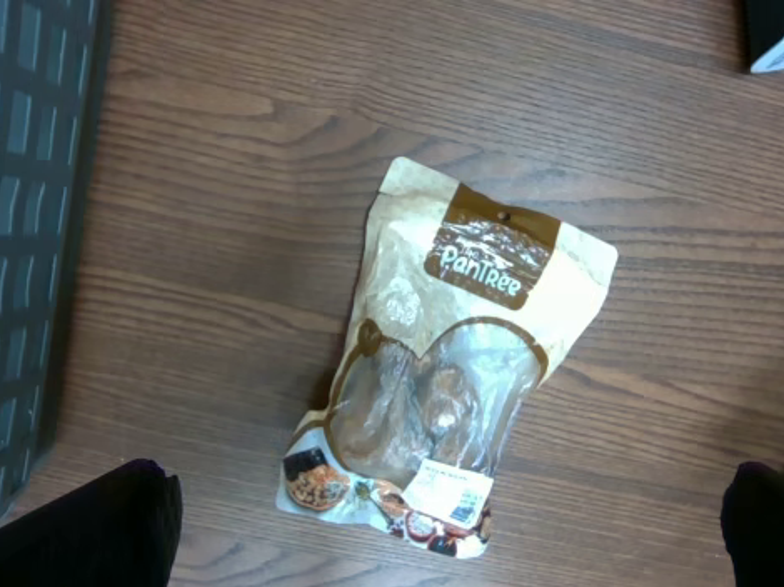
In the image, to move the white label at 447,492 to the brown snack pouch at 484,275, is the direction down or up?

up

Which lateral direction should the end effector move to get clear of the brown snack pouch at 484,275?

left

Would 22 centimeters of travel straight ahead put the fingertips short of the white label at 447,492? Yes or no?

no

